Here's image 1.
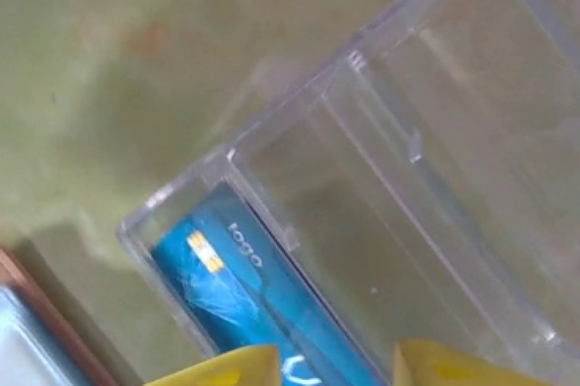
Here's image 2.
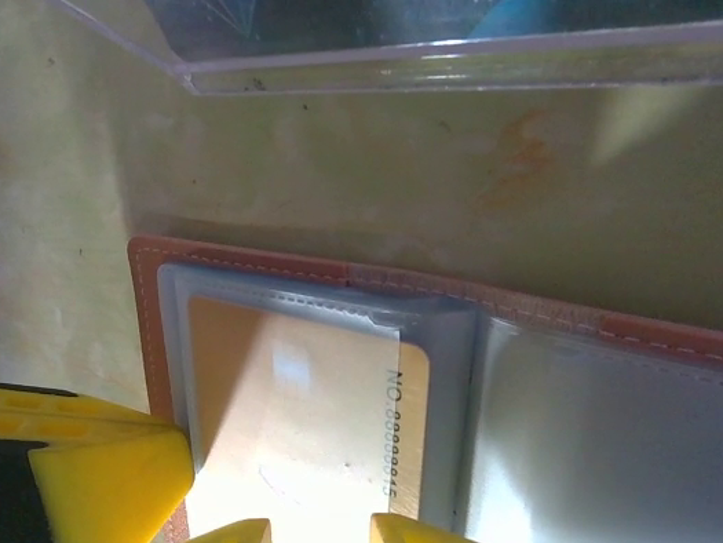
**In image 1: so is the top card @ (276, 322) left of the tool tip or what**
yep

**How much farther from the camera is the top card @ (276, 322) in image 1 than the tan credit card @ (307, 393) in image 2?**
2 in

